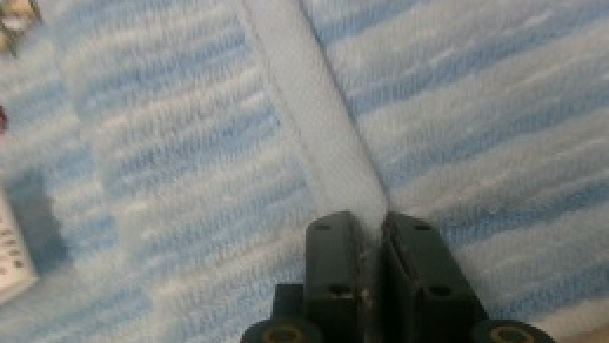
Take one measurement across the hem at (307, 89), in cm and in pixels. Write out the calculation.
Physical size ~ 1.3 cm
Edge pixels: (276, 103), (332, 79)
Apparent size = sqrt((332 - 276)**2 + (103 - 79)**2) = 61 px
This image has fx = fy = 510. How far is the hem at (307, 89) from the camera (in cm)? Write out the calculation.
Distance = focal length * physical size / apparent size = 510 * 1.3 / 61 = 10.9 cm
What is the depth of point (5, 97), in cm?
12.0
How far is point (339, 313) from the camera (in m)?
0.08
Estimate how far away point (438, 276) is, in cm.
8.0
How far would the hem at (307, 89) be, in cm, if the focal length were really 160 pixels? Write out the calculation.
Distance = focal length * physical size / apparent size = 160 * 1.3 / 61 = 3.4 cm
